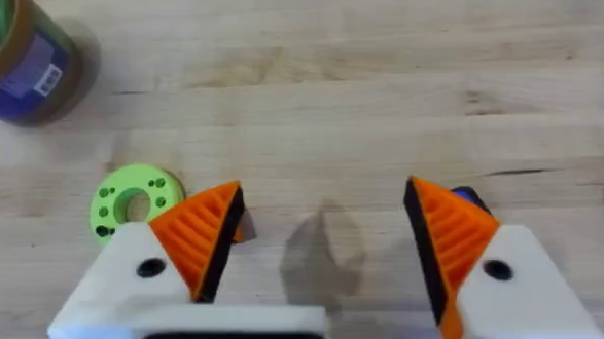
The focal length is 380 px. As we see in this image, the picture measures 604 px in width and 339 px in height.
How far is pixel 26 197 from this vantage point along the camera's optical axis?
40.6cm

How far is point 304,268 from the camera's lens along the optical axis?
13.65 inches

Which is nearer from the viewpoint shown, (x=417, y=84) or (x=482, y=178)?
(x=482, y=178)

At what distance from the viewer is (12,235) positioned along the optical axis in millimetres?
396

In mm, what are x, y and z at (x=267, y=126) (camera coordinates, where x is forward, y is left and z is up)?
(389, 36, 44)

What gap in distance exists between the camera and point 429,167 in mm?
355

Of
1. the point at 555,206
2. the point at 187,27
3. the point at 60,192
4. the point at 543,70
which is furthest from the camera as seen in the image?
the point at 187,27

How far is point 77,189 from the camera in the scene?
1.313ft

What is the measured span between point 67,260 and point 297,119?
0.269m

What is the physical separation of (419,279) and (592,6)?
33.1cm

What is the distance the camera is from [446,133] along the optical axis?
36.2cm

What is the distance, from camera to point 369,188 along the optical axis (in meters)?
0.358

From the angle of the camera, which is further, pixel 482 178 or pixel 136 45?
pixel 136 45

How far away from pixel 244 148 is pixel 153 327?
28.4cm

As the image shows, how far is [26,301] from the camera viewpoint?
1.232ft

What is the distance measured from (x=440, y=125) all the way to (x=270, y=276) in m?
0.218

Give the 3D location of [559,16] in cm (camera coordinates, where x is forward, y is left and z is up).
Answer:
(37.7, -26.4, 15.7)

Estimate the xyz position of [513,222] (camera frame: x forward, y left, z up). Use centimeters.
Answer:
(33.2, -19.0, -4.8)

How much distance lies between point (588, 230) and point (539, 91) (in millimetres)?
136

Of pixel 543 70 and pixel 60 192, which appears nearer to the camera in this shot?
pixel 543 70

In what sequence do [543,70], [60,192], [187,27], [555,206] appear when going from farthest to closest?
[187,27] > [60,192] > [543,70] > [555,206]

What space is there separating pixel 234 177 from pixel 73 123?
0.198 m

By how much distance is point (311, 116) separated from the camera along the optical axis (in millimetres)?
386
